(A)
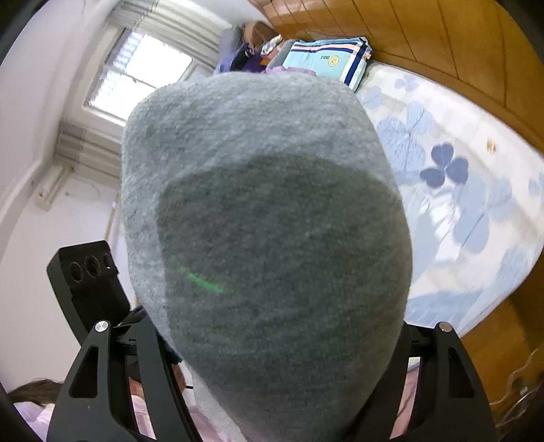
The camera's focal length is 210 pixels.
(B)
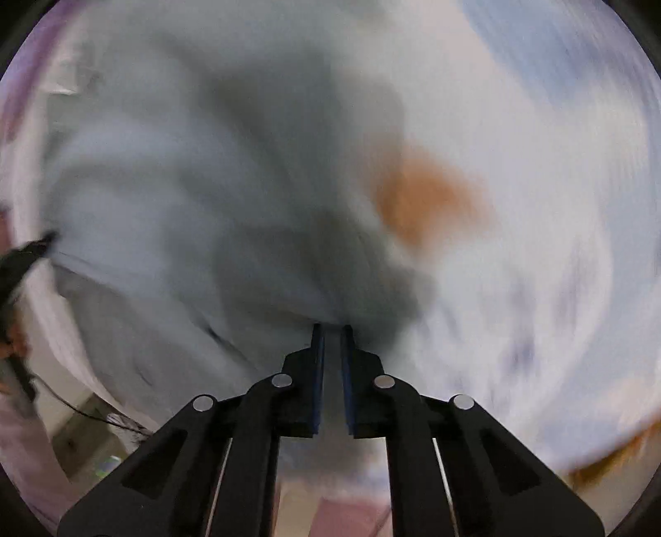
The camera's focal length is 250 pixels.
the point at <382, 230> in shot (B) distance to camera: 11.4 centimeters.
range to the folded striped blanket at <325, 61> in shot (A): 70.0 centimeters.
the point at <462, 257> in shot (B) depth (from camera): 11.1 centimeters.
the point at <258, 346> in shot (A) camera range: 5.3 centimeters.
